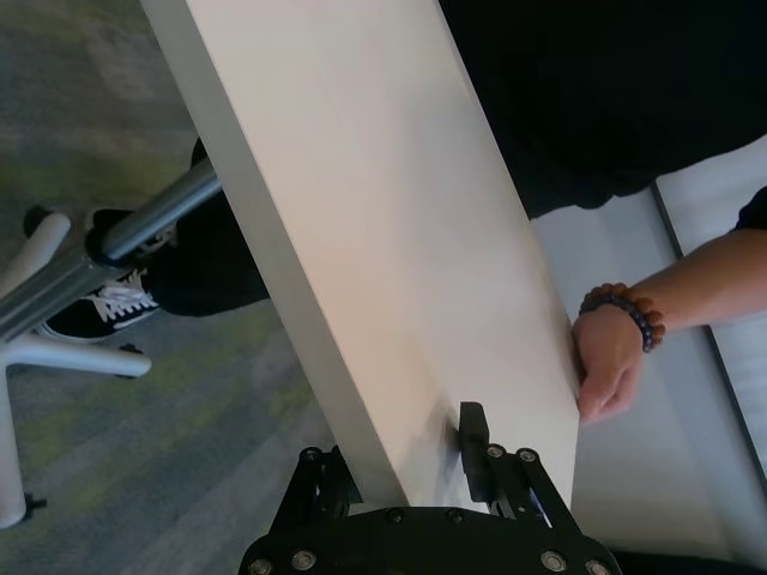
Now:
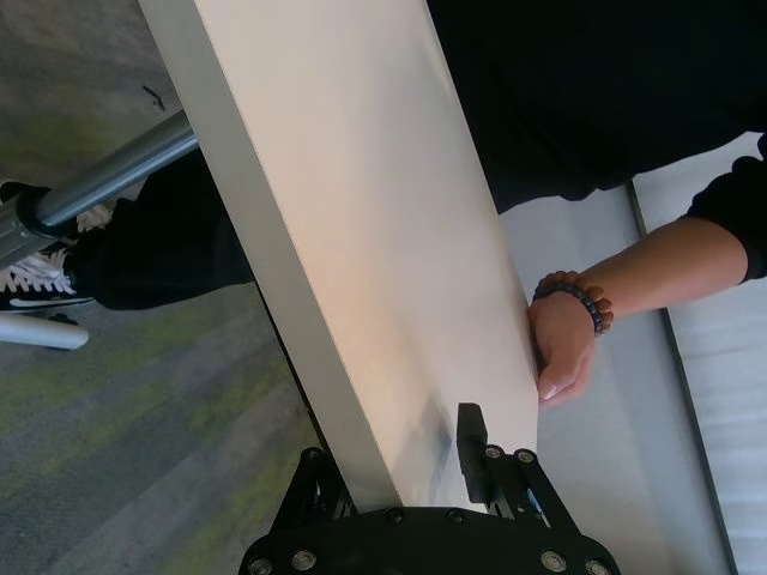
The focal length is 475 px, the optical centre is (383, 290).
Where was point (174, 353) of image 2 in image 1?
[250, 351]
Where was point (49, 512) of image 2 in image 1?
[168, 481]
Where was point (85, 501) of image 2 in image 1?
[193, 473]
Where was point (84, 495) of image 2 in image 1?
[192, 468]
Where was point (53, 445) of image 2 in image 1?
[166, 427]
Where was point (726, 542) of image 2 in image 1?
out of view
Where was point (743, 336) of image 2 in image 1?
out of view
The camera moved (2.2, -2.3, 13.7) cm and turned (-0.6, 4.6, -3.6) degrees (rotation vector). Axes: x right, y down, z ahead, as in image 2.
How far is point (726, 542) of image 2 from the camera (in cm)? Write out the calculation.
Same point in image 1: out of view, so can't triangulate
Depth ≈ 111.2 cm
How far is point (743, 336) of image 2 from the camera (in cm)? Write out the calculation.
Same point in image 1: out of view, so can't triangulate
Depth ≈ 97.9 cm
